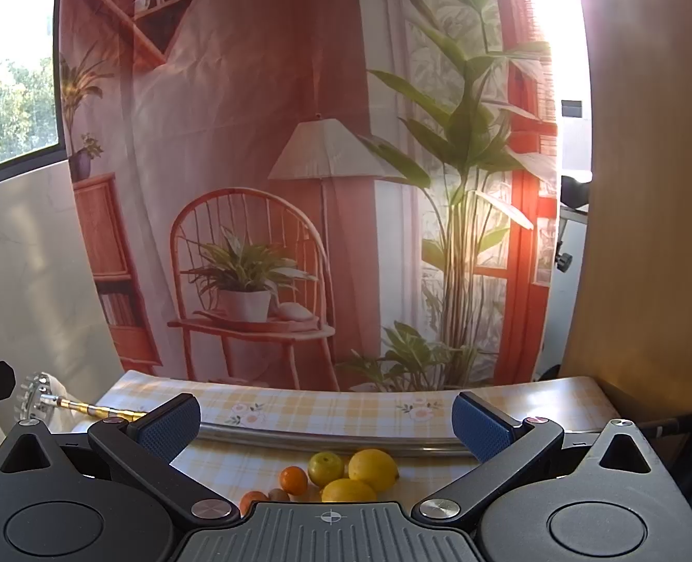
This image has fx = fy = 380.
What depth does the camera see point (102,470) at (meters)? Use a full sentence.
Measured from the camera, point (102,470) is 0.071 m away.
Which object, point (38,187) or point (296,465), has more distance to the camera? Use a full sentence.
Between point (38,187) and point (296,465), the object deeper in the scene is point (38,187).
From this vantage point, how far off is point (496,10) (meters)? Use a full sentence.
Looking through the camera, point (496,10) is about 0.594 m away.
